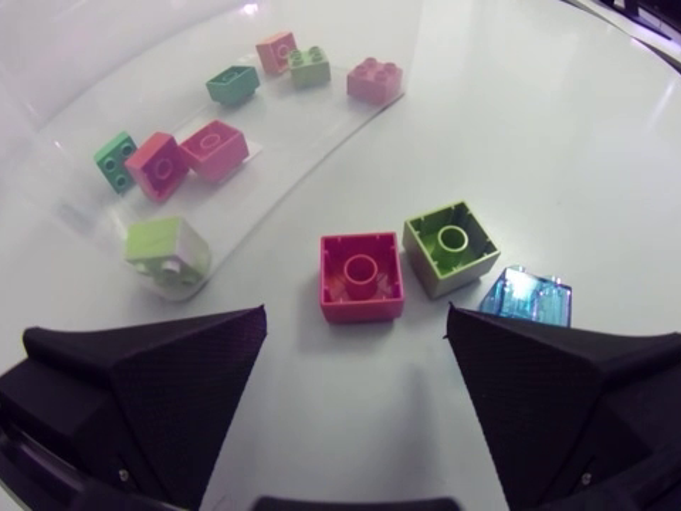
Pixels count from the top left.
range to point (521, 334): 6 cm
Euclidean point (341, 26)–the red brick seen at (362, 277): 12 cm
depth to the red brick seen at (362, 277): 14 cm
